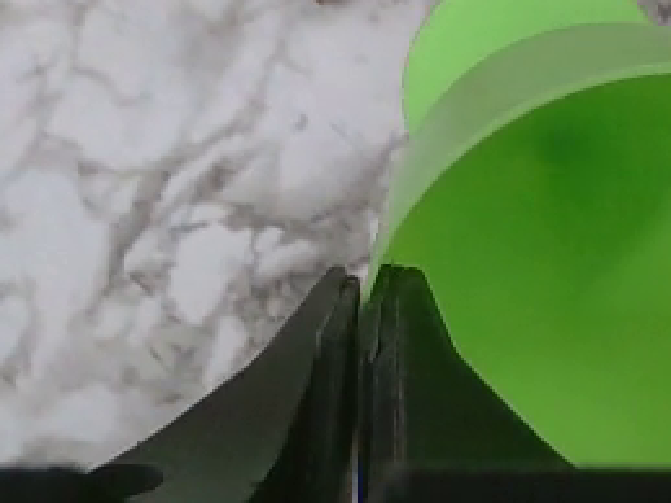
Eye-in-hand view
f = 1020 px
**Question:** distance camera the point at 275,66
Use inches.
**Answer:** 21.4 in.

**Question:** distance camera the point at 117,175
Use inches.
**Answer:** 22.5 in.

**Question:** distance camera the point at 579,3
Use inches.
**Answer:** 10.5 in.

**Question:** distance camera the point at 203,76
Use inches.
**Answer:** 22.0 in.

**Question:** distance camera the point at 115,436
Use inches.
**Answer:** 21.9 in.

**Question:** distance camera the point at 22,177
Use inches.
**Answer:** 23.4 in.

